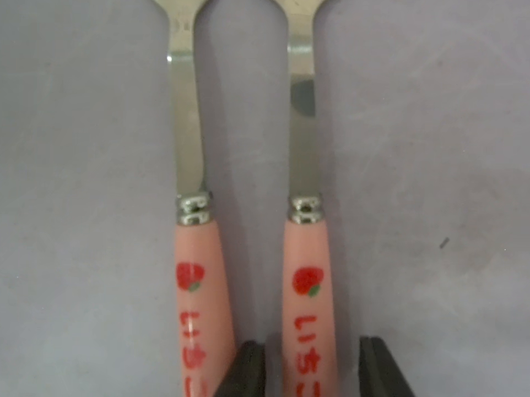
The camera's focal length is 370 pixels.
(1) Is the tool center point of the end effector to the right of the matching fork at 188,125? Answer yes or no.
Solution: Yes
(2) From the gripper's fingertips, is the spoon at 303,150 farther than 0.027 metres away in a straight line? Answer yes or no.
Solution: Yes
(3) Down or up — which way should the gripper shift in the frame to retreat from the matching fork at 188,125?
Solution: down
